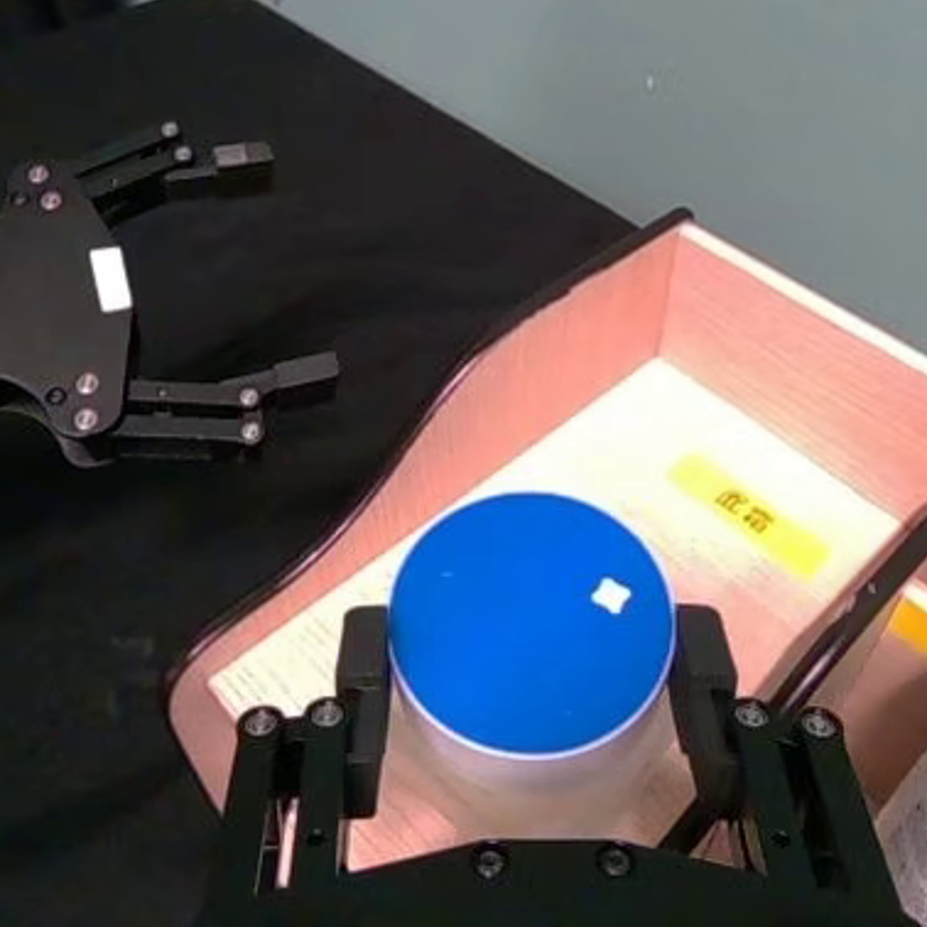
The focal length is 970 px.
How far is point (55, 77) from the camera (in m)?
0.634
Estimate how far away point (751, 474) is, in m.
0.286
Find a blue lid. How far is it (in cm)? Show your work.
Pixel: (528, 606)
Edge pixels: (391, 624), (673, 624)
Apparent size = 673 − 391 = 282 px
Actual size ≈ 4.4 cm
Depth = focal length × actual size / apparent size = 970 × 4.4 / 282 = 15.1 cm
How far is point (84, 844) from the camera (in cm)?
28.8
